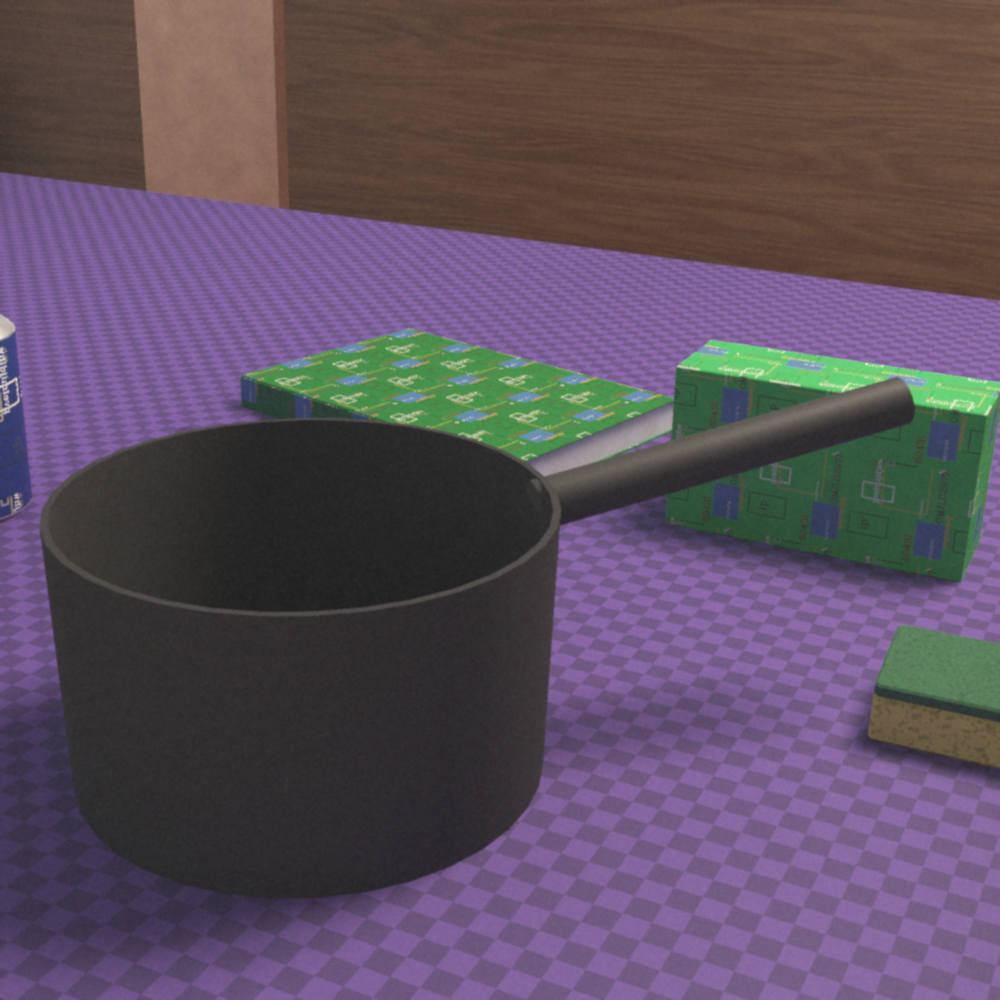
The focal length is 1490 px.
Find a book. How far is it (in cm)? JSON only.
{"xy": [466, 398], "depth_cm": 99.9}
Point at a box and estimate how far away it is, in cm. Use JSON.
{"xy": [850, 486], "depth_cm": 80.8}
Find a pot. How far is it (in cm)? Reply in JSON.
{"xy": [342, 695], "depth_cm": 50.5}
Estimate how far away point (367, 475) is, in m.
0.680
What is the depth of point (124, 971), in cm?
49.8
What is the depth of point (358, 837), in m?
0.530
